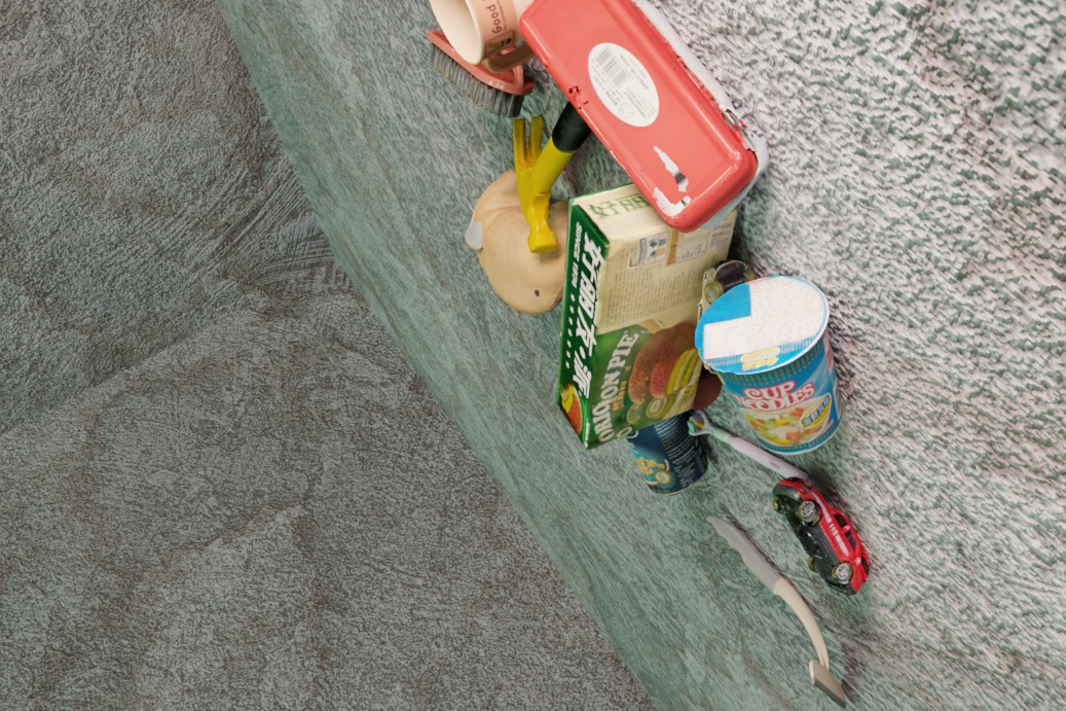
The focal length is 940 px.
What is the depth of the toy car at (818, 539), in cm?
84.2
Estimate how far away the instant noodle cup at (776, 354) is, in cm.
69.7
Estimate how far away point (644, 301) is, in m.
0.738
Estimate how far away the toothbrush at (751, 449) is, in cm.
93.3
